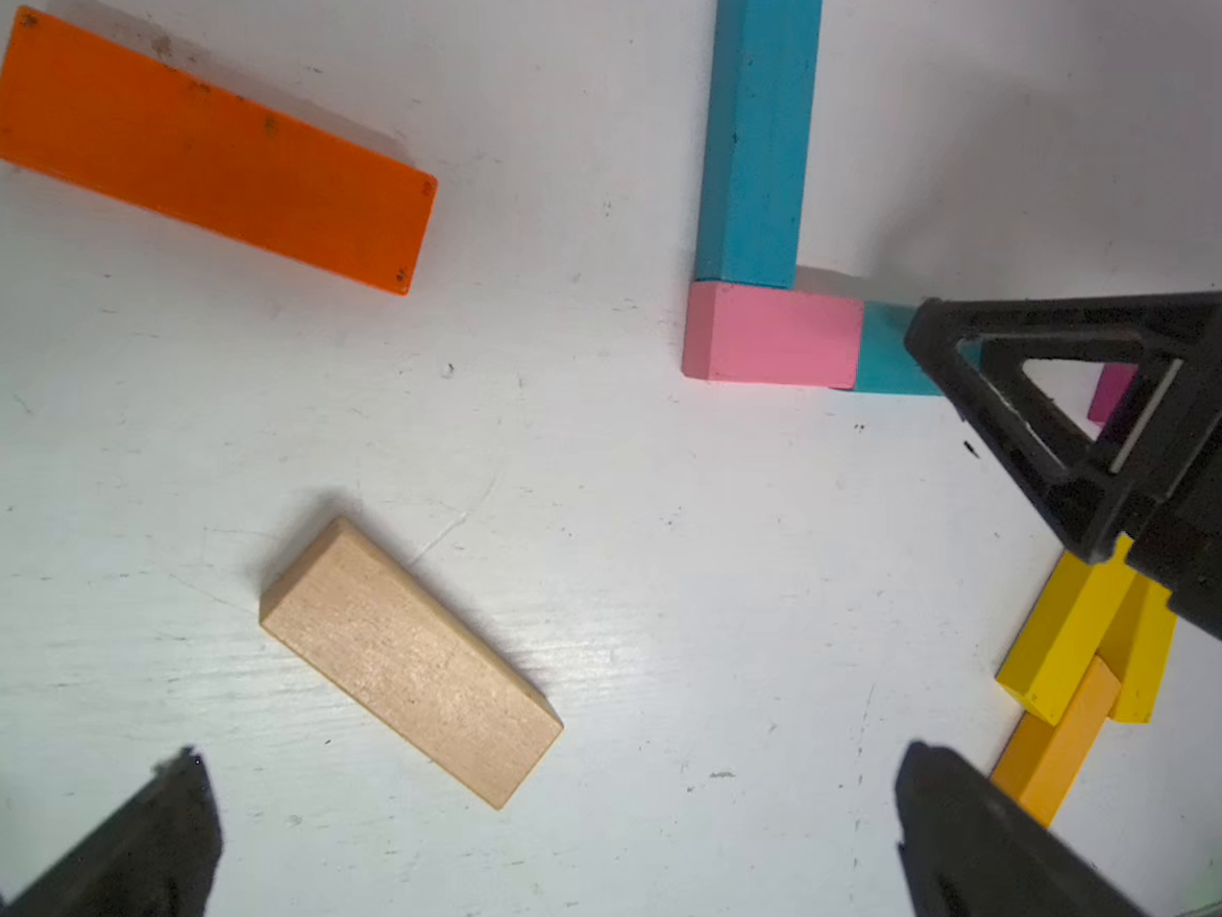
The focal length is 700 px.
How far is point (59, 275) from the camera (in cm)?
16.0
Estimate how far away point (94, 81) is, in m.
0.147
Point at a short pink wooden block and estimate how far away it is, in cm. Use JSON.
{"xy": [756, 334], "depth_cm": 21.7}
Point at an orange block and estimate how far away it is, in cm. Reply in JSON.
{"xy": [95, 113], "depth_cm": 14.8}
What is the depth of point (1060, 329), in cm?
19.5
